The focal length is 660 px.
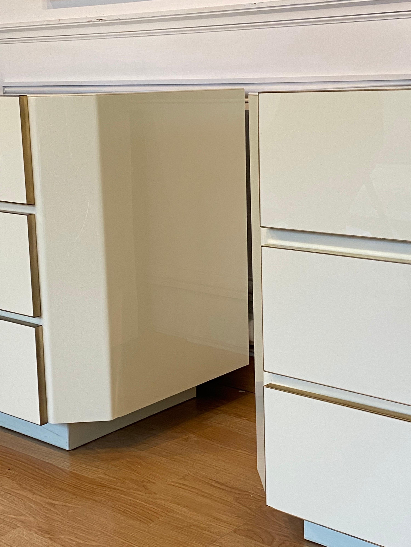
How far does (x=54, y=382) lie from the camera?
1.22 m

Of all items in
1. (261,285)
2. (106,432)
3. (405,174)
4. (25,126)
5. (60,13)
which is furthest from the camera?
(60,13)

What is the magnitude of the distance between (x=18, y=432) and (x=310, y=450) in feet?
2.42

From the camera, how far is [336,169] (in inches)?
31.2

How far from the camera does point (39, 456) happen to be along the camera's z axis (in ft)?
4.18

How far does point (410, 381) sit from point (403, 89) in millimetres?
337

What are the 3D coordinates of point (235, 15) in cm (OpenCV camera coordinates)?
(7, -57, 145)

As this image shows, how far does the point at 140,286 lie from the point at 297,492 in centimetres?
51

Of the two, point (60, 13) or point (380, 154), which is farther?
point (60, 13)

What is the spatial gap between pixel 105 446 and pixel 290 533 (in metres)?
0.45

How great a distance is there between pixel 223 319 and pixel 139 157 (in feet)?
1.37

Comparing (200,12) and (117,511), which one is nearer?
(117,511)

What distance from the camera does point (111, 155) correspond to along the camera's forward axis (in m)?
1.16

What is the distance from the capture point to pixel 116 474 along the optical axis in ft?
3.94

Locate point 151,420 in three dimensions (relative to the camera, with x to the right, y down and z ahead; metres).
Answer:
(-0.12, 0.32, 1.43)

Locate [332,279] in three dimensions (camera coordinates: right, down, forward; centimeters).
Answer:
(16, 1, 82)

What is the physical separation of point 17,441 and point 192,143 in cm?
70

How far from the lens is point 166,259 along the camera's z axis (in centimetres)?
129

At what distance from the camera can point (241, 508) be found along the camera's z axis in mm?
1078

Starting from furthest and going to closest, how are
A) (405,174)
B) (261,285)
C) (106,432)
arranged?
(106,432)
(261,285)
(405,174)

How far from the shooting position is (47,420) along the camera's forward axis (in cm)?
125

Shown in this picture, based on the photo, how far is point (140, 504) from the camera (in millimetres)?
1099

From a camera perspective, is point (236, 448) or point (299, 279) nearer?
point (299, 279)
